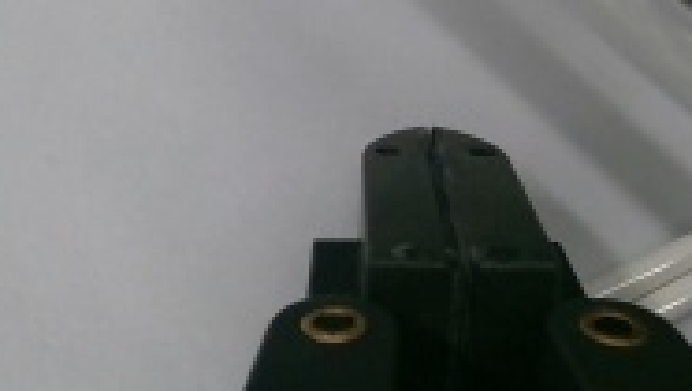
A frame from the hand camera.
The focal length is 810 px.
Any idea how far the surface at (437, 229) is from the surface at (638, 83)?
About 5.9 cm
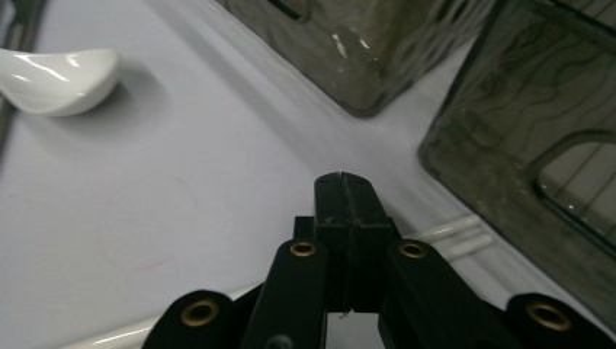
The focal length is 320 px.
Any idea how far the surface at (44, 29) is from the surface at (513, 50)?
About 22.7 cm
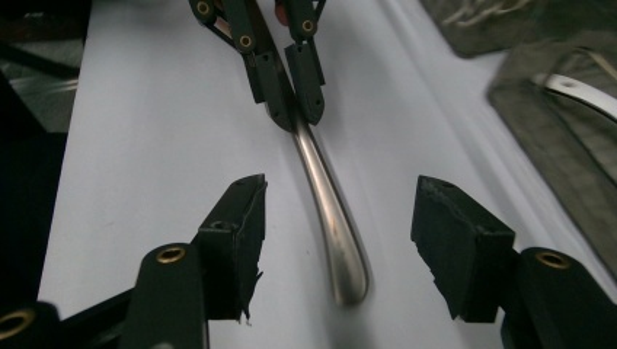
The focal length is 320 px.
Any idea how far the surface at (69, 28) is from the surface at (438, 58)?
About 148.9 cm
